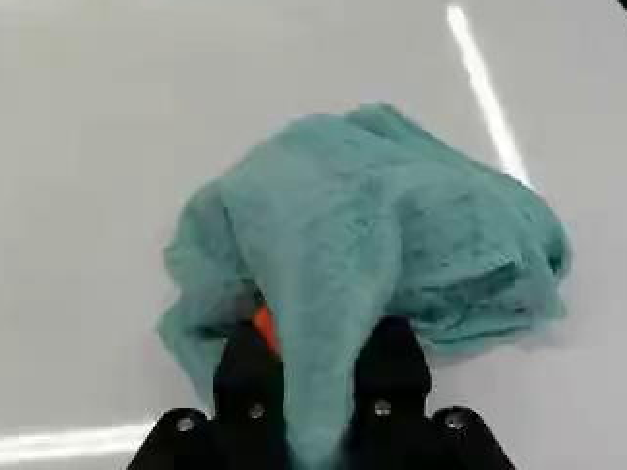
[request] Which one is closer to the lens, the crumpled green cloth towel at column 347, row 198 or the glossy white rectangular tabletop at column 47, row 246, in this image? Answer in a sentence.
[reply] Between the glossy white rectangular tabletop at column 47, row 246 and the crumpled green cloth towel at column 347, row 198, the nearer to the camera turns out to be the crumpled green cloth towel.
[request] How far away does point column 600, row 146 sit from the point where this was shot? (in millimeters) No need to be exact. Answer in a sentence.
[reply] Relative to the camera, point column 600, row 146 sits at a depth of 254 mm.
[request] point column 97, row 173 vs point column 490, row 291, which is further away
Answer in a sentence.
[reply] Of the two, point column 97, row 173 and point column 490, row 291, the farther is point column 97, row 173.
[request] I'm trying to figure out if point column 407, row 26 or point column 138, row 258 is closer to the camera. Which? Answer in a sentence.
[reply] Of point column 407, row 26 and point column 138, row 258, the shallower in depth is point column 138, row 258.
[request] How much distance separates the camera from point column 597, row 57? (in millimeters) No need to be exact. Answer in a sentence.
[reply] From the lens, point column 597, row 57 is about 291 mm away.
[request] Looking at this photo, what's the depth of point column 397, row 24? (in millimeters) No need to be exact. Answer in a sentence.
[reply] Measured from the camera, point column 397, row 24 is 319 mm away.
